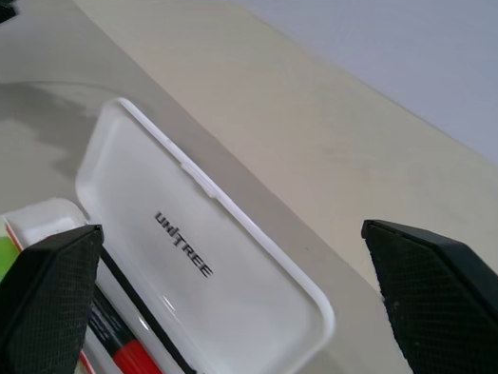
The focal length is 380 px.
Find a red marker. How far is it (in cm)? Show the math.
Position in the image: (118, 340)
Edge pixels: (110, 355), (134, 336)
Span in pixels = √((134 − 110)² + (355 − 336)²) = 31 px
Physical span ≈ 1.6 cm
Depth = focal length × physical span / span in pixels = 380 × 1.6 / 31 = 19.6 cm
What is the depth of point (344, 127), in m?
0.519
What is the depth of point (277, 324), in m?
0.183
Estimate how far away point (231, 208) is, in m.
0.188
